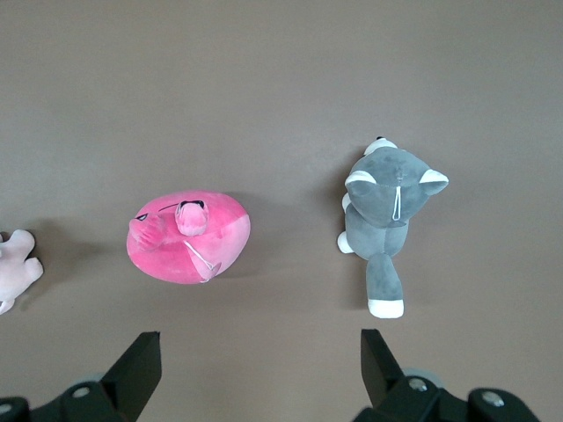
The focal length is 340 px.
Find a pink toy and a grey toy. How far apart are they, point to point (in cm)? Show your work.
Pink toy: pixel (189, 237), depth ≈ 45.8 cm
Grey toy: pixel (387, 220), depth ≈ 47.6 cm
Offset in the image plane ≈ 27.3 cm
Depth offset = 47.6 − 45.8 = 1.8 cm
Distance = √(offset in the image plane² + depth offset²) = √(27.3² + 1.8²) = 27.4 cm
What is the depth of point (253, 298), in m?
0.620
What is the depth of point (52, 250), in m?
0.616
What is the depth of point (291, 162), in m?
0.603
